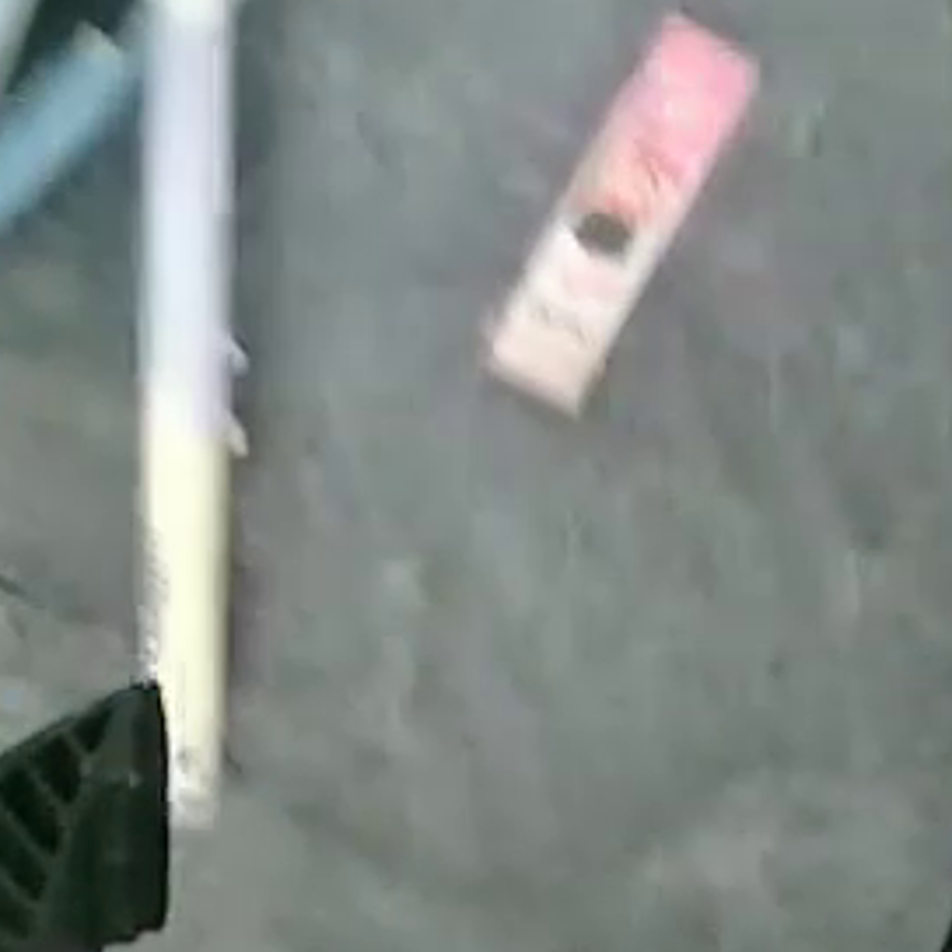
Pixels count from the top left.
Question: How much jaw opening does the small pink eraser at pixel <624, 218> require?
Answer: About 1.9cm.

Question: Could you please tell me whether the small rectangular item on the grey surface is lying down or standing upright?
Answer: Lying down

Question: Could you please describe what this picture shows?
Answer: A blurry close-up of a grey surface with a small pink and cream rectangular item, a long pale stick-like object, part of a blue object at the upper left, and a black ribbed gripper finger at the lower left.

